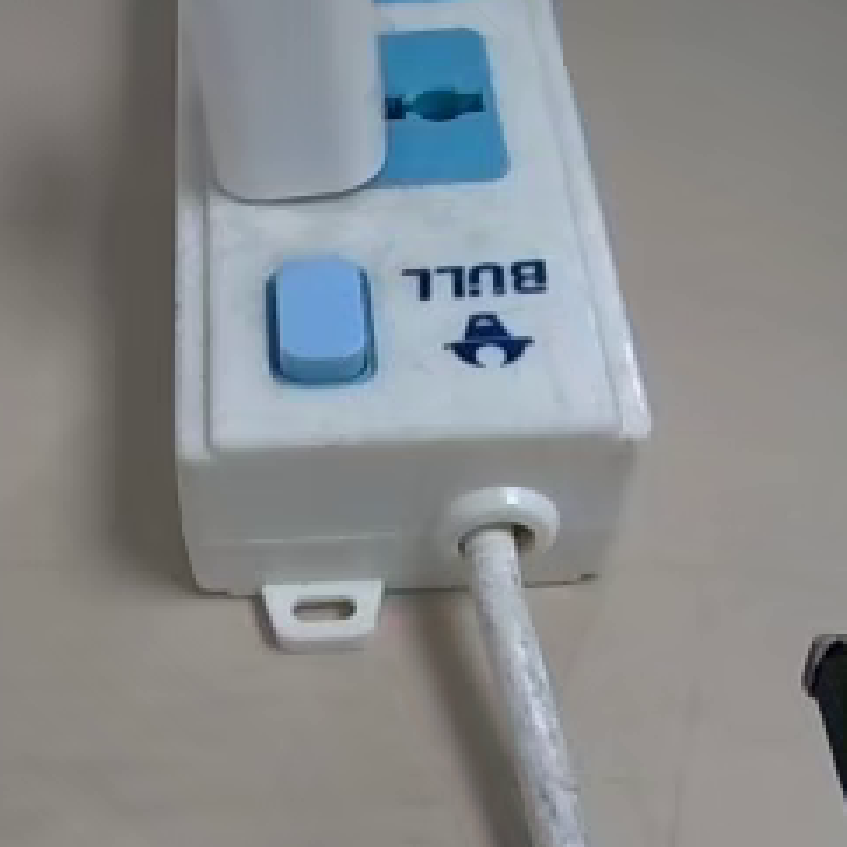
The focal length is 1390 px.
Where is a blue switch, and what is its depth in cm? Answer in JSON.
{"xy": [316, 299], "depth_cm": 17.4}
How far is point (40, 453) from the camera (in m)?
0.204
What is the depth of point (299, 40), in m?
0.168
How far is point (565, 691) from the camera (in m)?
0.182
